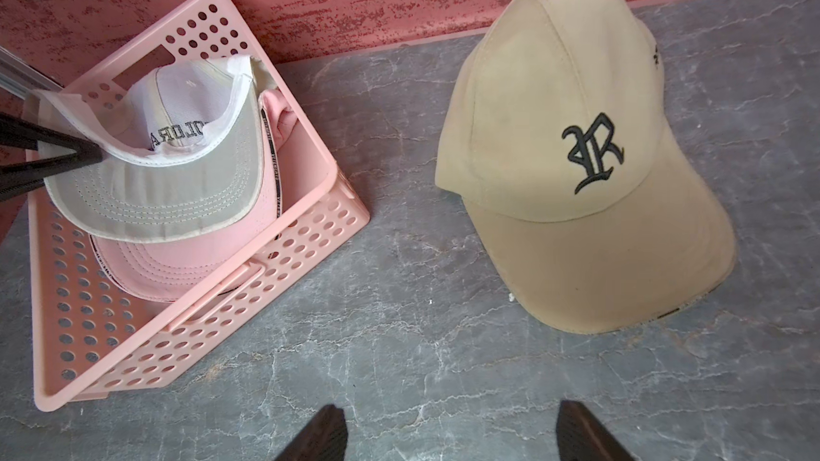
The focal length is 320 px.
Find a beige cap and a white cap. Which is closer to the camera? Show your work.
Beige cap: at (540, 82), depth ~ 20.8 cm
White cap: at (167, 192), depth ~ 31.5 cm
Compare the depths: 20.8 < 31.5
Closer to the camera: beige cap
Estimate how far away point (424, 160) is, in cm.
32.1
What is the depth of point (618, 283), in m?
0.215
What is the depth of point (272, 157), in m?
0.314
